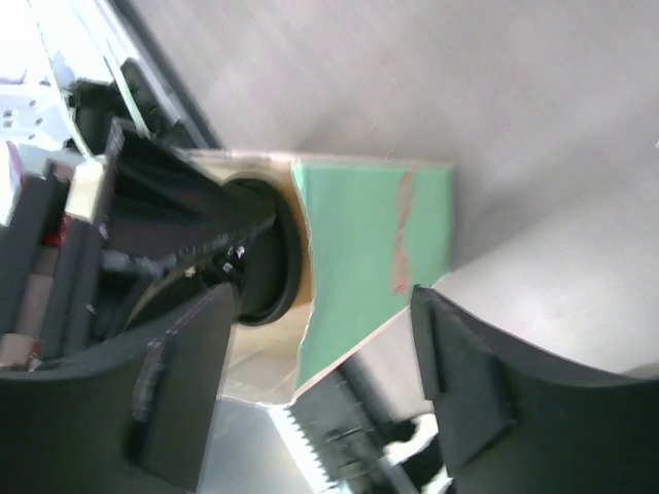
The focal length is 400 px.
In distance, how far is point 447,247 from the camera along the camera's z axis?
402 mm

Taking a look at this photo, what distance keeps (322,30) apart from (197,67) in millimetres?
195

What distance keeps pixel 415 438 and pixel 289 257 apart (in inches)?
13.49

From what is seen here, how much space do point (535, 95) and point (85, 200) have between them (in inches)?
14.20

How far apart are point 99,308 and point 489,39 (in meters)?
0.385

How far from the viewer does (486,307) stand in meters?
0.403

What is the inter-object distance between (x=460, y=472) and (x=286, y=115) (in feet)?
1.458

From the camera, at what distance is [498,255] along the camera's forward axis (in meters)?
0.390

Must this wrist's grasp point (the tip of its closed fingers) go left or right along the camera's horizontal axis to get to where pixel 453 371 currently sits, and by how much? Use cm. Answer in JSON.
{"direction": "right", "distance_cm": 3.6}

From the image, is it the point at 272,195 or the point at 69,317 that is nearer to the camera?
the point at 69,317

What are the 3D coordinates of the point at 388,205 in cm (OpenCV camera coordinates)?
(3.7, -2.7, 26.1)

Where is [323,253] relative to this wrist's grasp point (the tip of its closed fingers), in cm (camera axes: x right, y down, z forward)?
(-0.1, -1.5, 4.3)

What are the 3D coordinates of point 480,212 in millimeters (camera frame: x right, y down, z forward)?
(145, -33, 392)

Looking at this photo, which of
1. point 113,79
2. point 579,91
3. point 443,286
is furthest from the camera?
point 113,79

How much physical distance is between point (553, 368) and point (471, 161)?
1.136ft

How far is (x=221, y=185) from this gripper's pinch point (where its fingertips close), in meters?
0.080

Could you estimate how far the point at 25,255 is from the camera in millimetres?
131

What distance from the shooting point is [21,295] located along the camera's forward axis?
123 millimetres

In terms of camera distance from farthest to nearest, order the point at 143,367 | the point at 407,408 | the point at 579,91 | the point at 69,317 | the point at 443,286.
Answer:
the point at 407,408
the point at 443,286
the point at 579,91
the point at 69,317
the point at 143,367

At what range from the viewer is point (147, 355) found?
0.269 feet

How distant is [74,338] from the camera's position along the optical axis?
0.110m

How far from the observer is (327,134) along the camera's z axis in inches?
18.06

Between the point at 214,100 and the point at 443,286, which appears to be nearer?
the point at 443,286

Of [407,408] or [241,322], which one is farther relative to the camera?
[407,408]

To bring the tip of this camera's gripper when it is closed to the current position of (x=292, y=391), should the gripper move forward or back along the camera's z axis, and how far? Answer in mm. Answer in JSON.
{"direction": "forward", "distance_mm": 43}

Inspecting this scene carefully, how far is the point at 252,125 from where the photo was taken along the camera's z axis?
507mm

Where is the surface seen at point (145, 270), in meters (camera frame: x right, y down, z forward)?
(-0.062, 0.008, 0.134)
